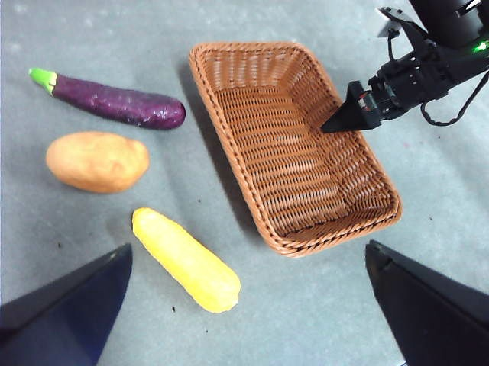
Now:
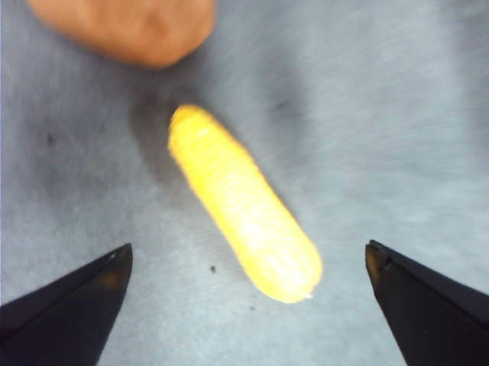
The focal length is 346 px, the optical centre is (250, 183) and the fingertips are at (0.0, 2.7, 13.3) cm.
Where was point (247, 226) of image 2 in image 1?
[187, 262]
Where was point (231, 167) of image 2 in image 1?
[171, 231]
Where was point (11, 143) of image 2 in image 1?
[35, 252]
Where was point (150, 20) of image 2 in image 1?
[116, 164]
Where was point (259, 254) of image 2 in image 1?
[198, 276]
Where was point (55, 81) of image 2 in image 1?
[61, 211]
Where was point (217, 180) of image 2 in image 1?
[164, 240]
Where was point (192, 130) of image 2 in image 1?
[145, 216]
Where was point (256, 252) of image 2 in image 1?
[196, 275]
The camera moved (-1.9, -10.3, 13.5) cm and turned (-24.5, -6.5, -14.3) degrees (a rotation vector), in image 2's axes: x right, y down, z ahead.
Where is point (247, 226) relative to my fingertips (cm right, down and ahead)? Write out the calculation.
In image 1: (187, 262)
Lens distortion: small
With the camera's turn undone = (187, 262) rotated by (24.5, 6.5, 14.3) degrees = (228, 100)
Parallax in y = 100 - 226 = -126 px
Pixels from centre = 100 - 183 = -83 px
Depth = (focal length · move down - pixels from centre · move ahead) / parallax = (346 · (-10.3) - (-83) · 13.5) / (-126) = (-3563.8 - (-1120.5)) / (-126) = -2443.3 / (-126) = 19.4 cm
Right of the camera = (x - centre x) · depth / focal length = (247 - 250) · 19.4 / 346 = -0.2 cm
Down from the camera = (y - centre y) · depth / focal length = (226 - 183) · 19.4 / 346 = 2.4 cm
Offset = (right, down, depth) - fingertips = (-0.2, 2.4, 19.4) - (0.0, 2.7, 13.3) = (-0.2, -0.3, 6.1) cm
Between the fingers? no
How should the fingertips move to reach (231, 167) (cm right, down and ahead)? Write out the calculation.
In image 1: (171, 231)
Lens distortion: small
With the camera's turn undone = (171, 231) rotated by (24.5, 6.5, 14.3) degrees = (218, 65)
Parallax in y = 65 - 167 = -102 px
Pixels from centre = 65 - 183 = -118 px
Depth = (focal length · move down - pixels from centre · move ahead) / parallax = (346 · (-10.3) - (-118) · 13.5) / (-102) = (-3563.8 - (-1593)) / (-102) = -1970.8 / (-102) = 19.3 cm
Right of the camera = (x - centre x) · depth / focal length = (231 - 250) · 19.3 / 346 = -1.1 cm
Down from the camera = (y - centre y) · depth / focal length = (167 - 183) · 19.3 / 346 = -0.9 cm
Offset = (right, down, depth) - fingertips = (-1.1, -0.9, 19.3) - (0.0, 2.7, 13.3) = (-1.1, -3.6, 6.0) cm
Between the fingers? no
